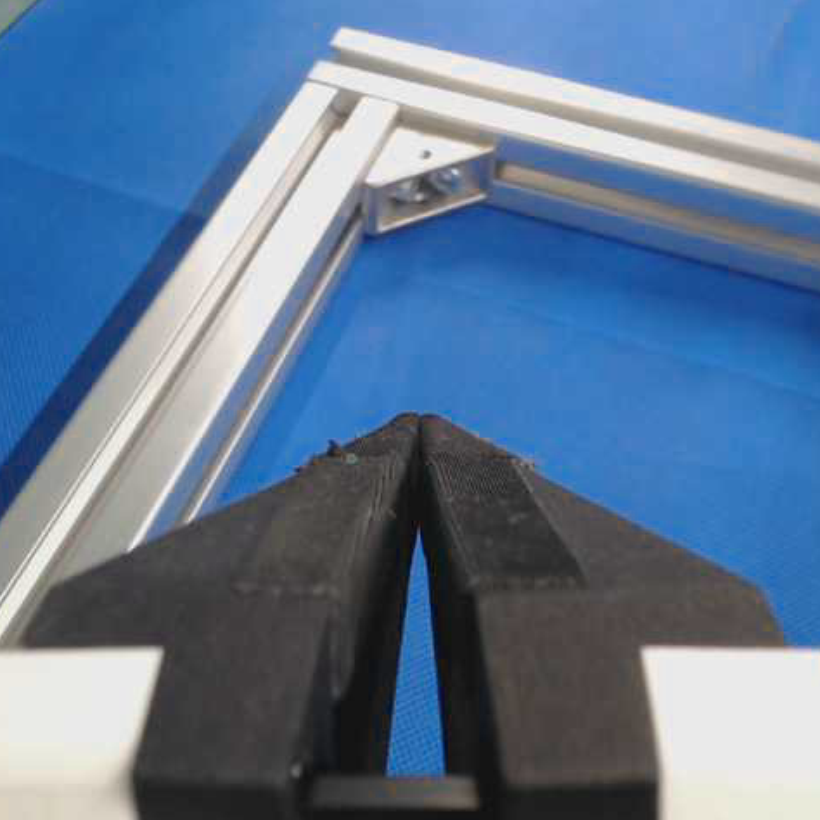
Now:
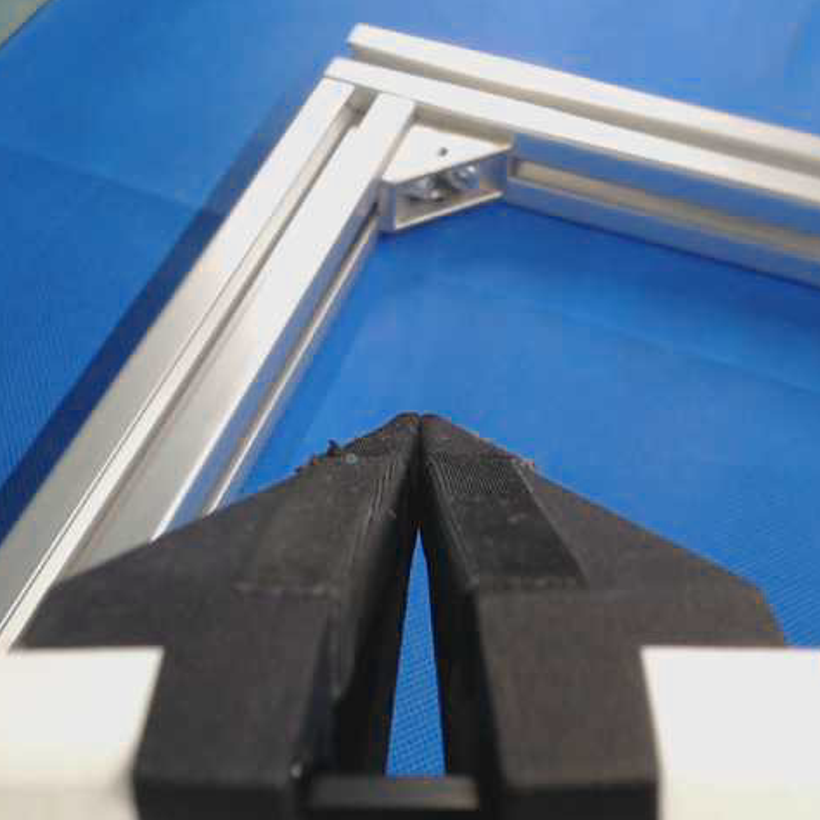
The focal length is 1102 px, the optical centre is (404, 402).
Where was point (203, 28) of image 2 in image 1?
[188, 31]
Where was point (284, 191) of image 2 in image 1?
[269, 192]
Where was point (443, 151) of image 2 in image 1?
[427, 153]
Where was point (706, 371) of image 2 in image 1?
[691, 372]
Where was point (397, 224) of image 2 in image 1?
[381, 226]
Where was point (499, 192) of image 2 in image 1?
[483, 195]
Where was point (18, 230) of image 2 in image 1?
[1, 232]
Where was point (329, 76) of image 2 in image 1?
[312, 80]
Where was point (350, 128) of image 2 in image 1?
[333, 131]
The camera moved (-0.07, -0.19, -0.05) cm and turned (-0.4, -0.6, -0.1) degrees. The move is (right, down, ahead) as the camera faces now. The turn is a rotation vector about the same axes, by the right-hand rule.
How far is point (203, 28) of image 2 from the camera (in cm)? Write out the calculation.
Match in image 1: (188, 31)
Lens distortion: small
Corrected for the turn = (188, 31) rotated by (0.4, 0.6, 0.1) degrees = (200, 23)
Disparity in y = 23 - 28 = -5 px, too small to triangulate
Estimated depth: about 37.5 cm
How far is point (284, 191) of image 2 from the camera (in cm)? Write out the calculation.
Match in image 1: (269, 192)
Lens distortion: small
Corrected for the turn = (269, 192) rotated by (0.4, 0.6, 0.1) degrees = (281, 184)
Disparity in y = 184 - 191 = -7 px, too small to triangulate
Estimated depth: about 28.3 cm
